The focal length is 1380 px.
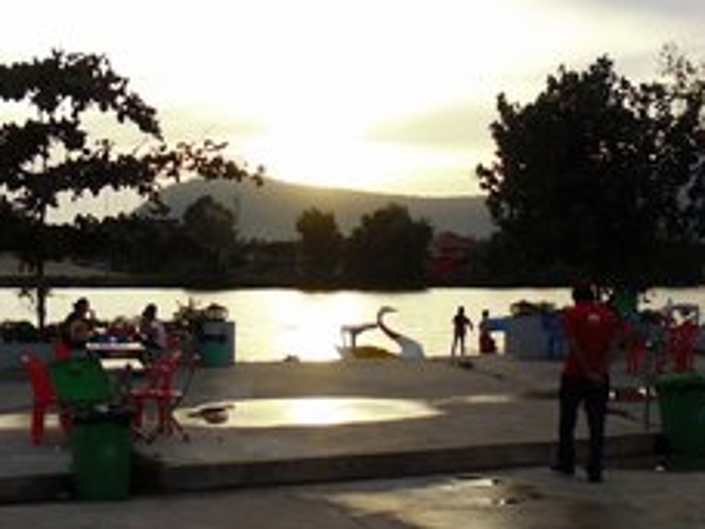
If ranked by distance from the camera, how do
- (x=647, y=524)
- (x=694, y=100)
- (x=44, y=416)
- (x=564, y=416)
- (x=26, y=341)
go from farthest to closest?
(x=694, y=100) > (x=26, y=341) > (x=44, y=416) > (x=564, y=416) > (x=647, y=524)

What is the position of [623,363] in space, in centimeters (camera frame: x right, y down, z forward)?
(485, 178, 2512)

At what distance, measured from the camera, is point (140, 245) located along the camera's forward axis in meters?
26.4

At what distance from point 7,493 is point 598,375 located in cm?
488

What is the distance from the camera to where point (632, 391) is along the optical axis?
1918cm

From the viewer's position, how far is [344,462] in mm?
12172

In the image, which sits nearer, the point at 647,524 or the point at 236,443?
the point at 647,524

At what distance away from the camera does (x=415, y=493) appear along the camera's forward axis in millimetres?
11208

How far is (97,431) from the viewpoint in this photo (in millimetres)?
10654

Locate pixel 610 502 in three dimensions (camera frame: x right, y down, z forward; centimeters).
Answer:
(196, 182, 1067)

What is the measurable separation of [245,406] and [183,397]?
1.58 m

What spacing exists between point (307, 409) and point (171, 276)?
1181 cm

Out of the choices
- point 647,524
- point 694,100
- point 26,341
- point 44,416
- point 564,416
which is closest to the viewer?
point 647,524

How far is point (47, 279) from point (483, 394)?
11.6 metres

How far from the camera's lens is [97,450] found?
1068 cm

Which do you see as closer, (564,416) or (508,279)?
(564,416)

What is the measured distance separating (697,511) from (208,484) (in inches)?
155

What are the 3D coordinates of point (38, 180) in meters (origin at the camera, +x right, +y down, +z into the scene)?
(-5.84, -1.55, 25.28)

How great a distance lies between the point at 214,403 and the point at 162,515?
7634mm

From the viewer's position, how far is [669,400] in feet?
44.5

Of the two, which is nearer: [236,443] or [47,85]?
[236,443]

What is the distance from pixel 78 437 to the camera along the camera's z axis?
10.7m

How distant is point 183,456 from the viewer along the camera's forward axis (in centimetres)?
1219
